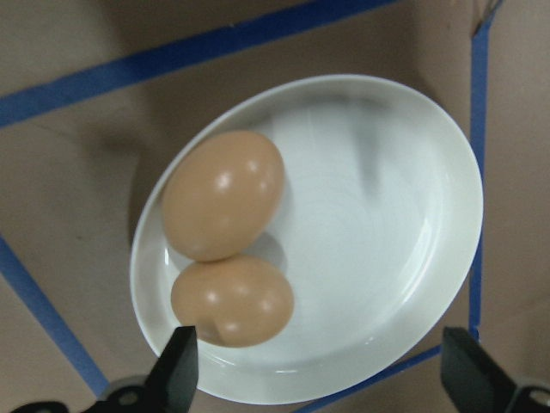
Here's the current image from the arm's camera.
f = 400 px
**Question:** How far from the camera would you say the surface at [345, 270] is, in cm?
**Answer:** 22.3

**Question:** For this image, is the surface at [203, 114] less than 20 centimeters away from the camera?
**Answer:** yes

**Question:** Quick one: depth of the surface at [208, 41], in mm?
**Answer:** 154

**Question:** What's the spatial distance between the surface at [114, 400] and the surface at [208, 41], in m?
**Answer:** 0.126

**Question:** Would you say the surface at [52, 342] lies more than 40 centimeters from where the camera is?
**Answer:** no

